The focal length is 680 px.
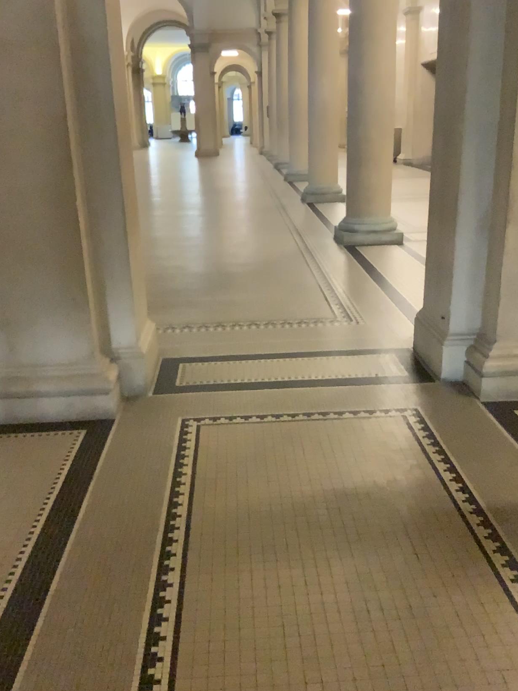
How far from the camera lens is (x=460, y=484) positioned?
107 inches

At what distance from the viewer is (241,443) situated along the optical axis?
125 inches

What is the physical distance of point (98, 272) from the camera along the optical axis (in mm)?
3532

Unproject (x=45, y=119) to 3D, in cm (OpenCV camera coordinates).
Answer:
(-100, -105, 317)

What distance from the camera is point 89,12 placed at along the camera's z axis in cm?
326

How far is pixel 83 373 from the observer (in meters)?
3.49

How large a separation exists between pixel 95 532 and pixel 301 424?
121 cm

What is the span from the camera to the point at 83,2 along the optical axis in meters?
3.23

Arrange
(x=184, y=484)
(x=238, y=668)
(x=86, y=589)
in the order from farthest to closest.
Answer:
(x=184, y=484), (x=86, y=589), (x=238, y=668)

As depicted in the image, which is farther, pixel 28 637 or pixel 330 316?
pixel 330 316

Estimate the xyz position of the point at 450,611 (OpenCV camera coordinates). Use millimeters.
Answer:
(583, 809, 2050)

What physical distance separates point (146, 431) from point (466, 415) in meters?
1.59

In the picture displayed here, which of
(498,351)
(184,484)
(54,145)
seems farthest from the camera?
(498,351)

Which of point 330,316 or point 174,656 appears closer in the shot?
point 174,656

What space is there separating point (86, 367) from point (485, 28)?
8.55 feet

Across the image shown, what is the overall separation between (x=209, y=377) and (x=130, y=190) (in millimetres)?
1157

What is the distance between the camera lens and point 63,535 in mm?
2499

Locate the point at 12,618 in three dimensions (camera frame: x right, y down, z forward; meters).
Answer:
(-0.76, 0.84, 2.09)

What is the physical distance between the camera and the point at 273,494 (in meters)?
2.73

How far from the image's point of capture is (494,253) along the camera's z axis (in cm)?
352

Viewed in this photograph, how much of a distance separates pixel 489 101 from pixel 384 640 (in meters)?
2.61

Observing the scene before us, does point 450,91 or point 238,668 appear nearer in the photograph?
point 238,668

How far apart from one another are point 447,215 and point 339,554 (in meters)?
2.22
